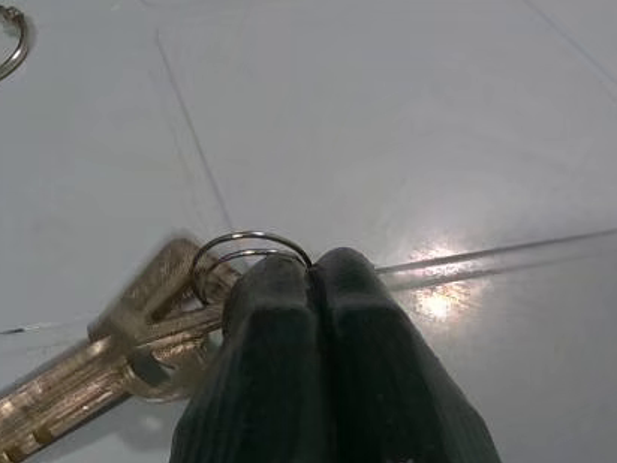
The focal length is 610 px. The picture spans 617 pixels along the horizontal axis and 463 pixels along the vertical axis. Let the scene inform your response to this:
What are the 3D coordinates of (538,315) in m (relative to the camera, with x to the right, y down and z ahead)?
(0.043, 0.016, 0.119)

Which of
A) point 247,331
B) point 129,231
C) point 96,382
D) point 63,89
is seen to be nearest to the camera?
point 247,331

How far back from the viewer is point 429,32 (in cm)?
17.4

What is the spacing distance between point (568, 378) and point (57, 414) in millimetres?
91

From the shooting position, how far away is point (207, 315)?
0.110 metres

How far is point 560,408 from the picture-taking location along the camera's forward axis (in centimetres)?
10.7

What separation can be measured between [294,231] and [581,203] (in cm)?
6.3

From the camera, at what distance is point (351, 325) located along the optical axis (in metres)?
0.073

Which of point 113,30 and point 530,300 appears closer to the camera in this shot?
point 530,300

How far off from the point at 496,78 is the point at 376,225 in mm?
60

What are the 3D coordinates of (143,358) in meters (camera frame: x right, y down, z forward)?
(-0.030, 0.023, 0.107)

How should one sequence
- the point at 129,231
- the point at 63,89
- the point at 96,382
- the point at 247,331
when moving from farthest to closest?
1. the point at 63,89
2. the point at 129,231
3. the point at 96,382
4. the point at 247,331

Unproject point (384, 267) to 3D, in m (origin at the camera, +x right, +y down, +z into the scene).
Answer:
(0.015, 0.007, 0.124)

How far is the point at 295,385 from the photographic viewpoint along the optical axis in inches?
2.49

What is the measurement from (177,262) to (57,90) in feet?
0.226

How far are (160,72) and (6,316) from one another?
0.078 metres

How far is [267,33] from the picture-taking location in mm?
173

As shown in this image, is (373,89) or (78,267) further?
(373,89)

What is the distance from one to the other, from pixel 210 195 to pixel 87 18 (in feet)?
0.272

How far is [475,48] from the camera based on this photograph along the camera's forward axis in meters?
0.170

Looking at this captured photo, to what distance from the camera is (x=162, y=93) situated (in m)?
0.157

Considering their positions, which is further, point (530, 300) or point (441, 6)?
point (441, 6)

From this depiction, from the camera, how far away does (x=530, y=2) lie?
0.602 ft
